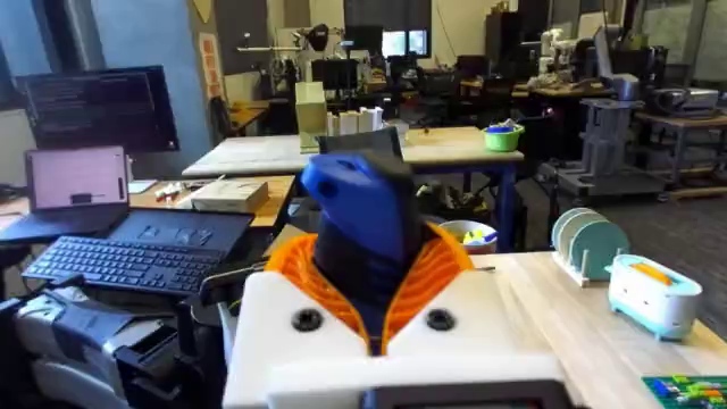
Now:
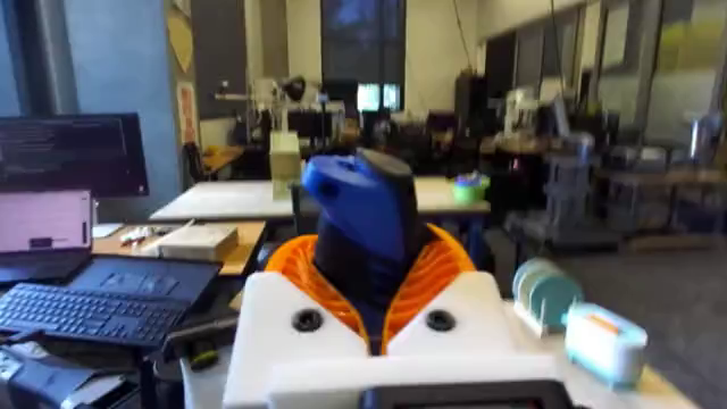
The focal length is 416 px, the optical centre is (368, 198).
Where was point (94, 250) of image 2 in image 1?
[131, 204]
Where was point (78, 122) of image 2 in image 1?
[106, 77]
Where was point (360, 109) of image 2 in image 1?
[386, 56]
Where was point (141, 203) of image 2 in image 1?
[172, 158]
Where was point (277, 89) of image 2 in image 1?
[300, 38]
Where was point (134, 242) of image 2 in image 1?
[168, 197]
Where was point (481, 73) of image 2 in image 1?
[513, 9]
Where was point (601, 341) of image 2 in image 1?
[649, 292]
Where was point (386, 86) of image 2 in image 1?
[412, 31]
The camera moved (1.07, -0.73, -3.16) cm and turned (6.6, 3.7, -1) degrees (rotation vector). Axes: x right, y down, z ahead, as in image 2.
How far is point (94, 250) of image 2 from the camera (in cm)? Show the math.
Same point in image 1: (131, 204)
Lens distortion: small
Corrected for the turn = (131, 204) rotated by (-6.6, -3.7, 1) degrees = (91, 249)
Shift in x = 91 - 94 = -3 px, too small to triangulate
Depth: about 161.7 cm
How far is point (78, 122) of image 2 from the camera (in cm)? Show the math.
Same point in image 1: (106, 77)
Lens distortion: small
Corrected for the turn = (106, 77) rotated by (-6.6, -3.7, 1) degrees = (77, 119)
Shift in y = 119 - 122 = -3 px, too small to triangulate
Depth: about 171.8 cm
